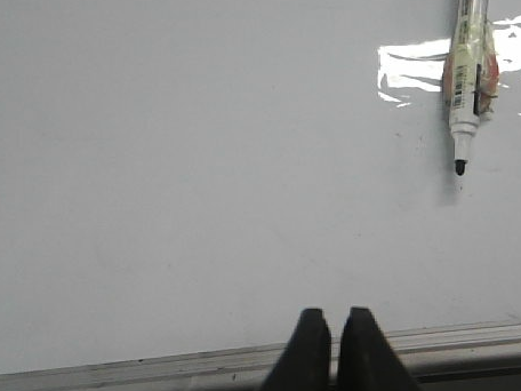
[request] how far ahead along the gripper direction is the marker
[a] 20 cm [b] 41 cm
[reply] [a] 20 cm
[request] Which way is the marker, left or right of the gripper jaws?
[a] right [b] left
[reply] [a] right
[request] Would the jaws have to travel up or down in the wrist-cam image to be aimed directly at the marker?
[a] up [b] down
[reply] [a] up
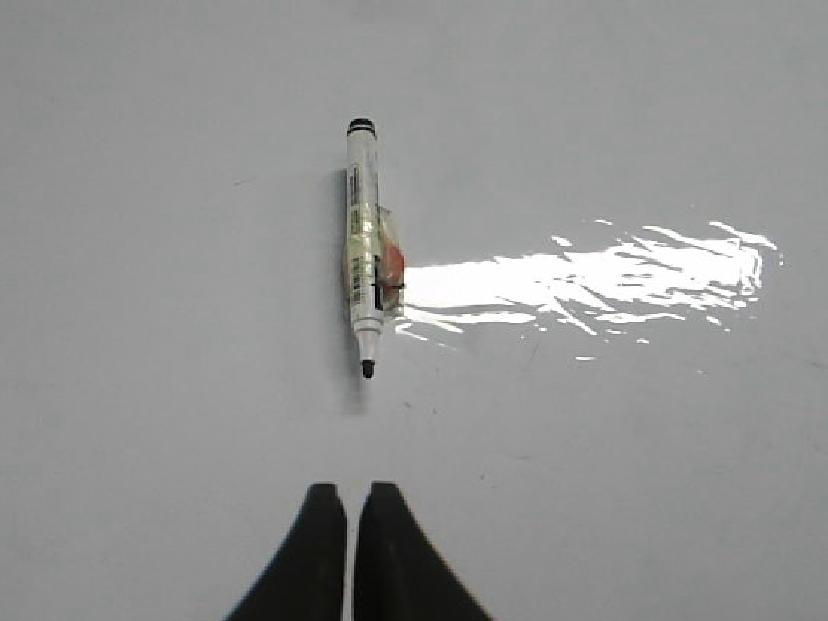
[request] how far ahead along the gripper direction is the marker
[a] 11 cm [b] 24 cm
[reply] [b] 24 cm
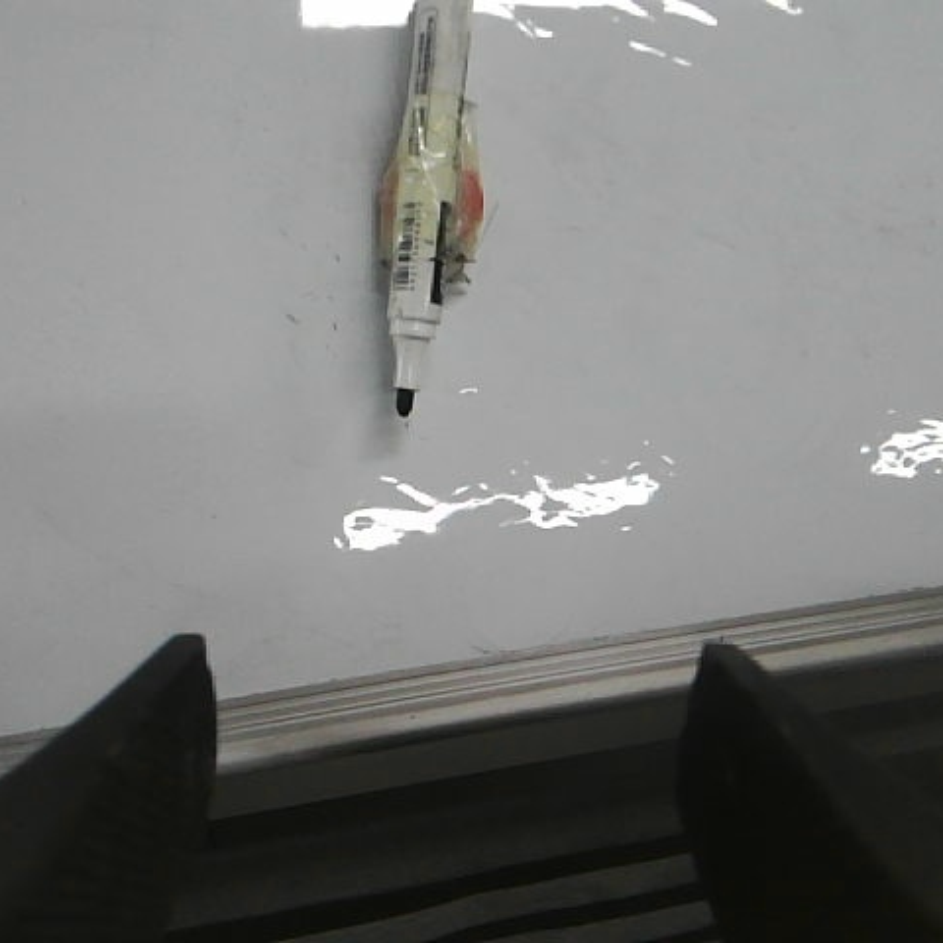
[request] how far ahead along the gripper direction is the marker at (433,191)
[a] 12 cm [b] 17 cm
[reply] [b] 17 cm
